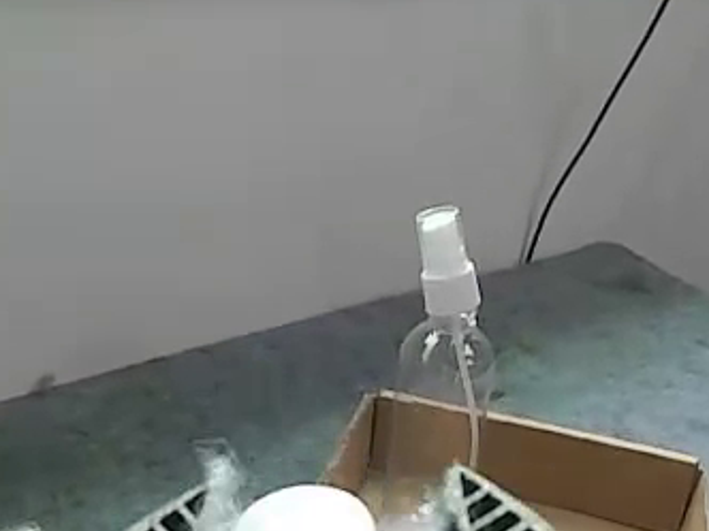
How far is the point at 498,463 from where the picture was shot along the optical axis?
467mm

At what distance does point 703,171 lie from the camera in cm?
87.4

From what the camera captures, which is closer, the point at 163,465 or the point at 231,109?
the point at 163,465

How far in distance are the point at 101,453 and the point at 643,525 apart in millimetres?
266

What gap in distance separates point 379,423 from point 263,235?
0.17 meters

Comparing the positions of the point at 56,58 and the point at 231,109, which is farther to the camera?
the point at 231,109

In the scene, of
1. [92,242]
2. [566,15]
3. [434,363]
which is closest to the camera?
[434,363]

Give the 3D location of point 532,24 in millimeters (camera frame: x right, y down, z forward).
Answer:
(117, -158, 670)

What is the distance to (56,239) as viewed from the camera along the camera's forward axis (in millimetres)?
502

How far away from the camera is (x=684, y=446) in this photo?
20.90 inches

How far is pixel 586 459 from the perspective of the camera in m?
0.45

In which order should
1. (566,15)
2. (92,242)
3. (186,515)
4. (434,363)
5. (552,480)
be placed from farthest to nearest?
1. (566,15)
2. (92,242)
3. (552,480)
4. (434,363)
5. (186,515)

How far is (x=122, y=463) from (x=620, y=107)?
1.589 feet

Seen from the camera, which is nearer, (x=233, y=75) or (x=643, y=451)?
(x=643, y=451)

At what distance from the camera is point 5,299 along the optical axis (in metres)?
0.49

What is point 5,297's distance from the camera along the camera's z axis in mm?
493

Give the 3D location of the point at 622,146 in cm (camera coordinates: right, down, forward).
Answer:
(20.8, -9.2, 78.5)

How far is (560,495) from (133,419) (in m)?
0.22

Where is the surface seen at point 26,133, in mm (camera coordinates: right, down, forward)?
(-161, -65, 472)

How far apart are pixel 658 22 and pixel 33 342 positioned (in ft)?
1.69

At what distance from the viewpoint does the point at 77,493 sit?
0.44 meters

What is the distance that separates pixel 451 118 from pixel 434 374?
0.913 ft

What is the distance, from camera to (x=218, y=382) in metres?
0.55
